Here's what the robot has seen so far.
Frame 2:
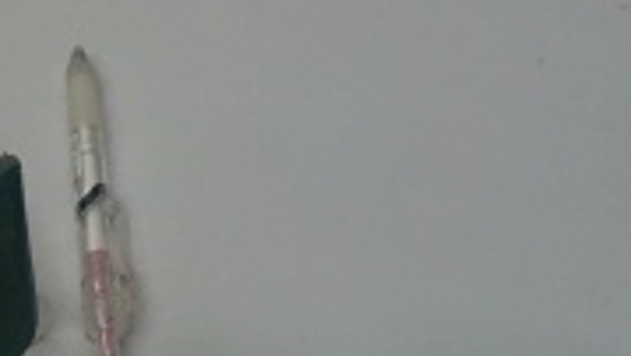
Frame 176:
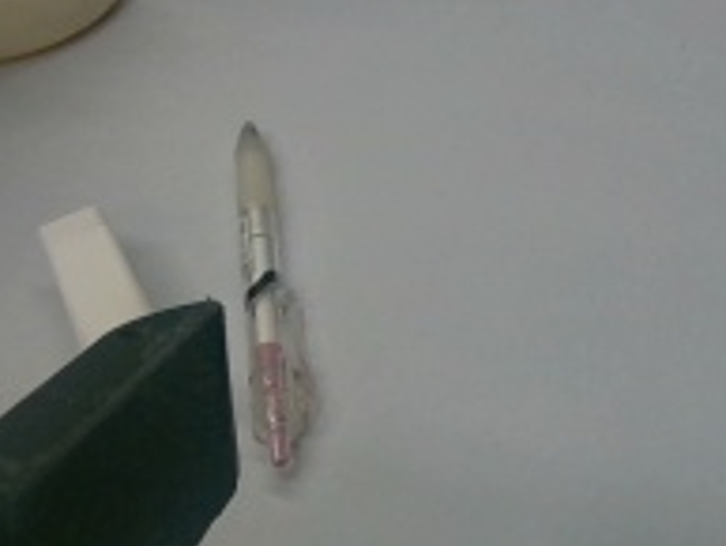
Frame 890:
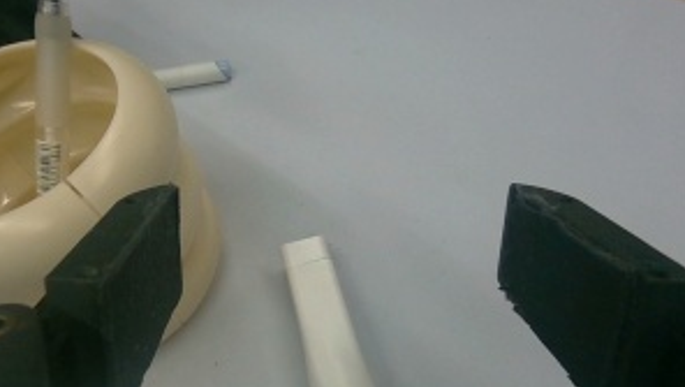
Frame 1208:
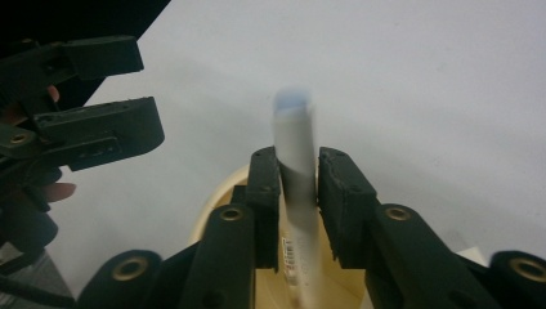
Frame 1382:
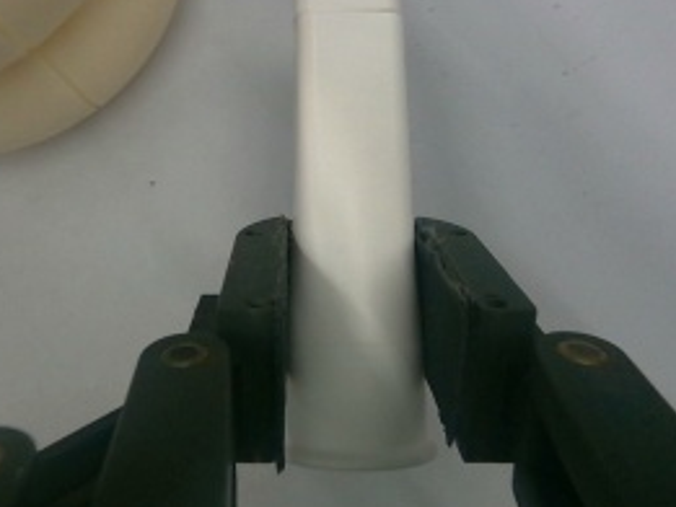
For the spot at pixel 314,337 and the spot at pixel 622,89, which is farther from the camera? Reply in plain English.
That's the spot at pixel 622,89.
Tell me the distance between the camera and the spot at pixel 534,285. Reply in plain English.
0.133 meters.
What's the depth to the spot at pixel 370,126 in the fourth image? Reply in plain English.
Estimated at 0.227 meters.
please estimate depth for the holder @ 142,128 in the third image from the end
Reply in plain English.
The camera is 0.150 meters from the holder @ 142,128 in the third image from the end.
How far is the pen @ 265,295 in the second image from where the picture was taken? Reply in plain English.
Around 0.244 meters.
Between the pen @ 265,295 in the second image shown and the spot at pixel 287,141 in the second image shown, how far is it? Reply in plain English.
About 0.083 meters.
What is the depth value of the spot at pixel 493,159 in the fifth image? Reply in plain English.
Approximately 0.134 meters.
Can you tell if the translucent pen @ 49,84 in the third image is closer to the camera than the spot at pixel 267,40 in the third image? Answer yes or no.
yes
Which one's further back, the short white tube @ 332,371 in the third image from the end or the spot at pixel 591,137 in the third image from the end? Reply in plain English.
The spot at pixel 591,137 in the third image from the end is further away.
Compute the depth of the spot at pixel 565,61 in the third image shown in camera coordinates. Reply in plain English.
Roughly 0.292 meters from the viewpoint.
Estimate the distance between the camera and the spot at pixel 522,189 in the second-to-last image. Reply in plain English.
I'd say 0.176 meters.
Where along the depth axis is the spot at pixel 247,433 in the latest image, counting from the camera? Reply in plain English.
The camera is 0.075 meters from the spot at pixel 247,433 in the latest image.
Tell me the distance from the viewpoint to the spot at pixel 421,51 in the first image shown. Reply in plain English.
Estimated at 0.297 meters.
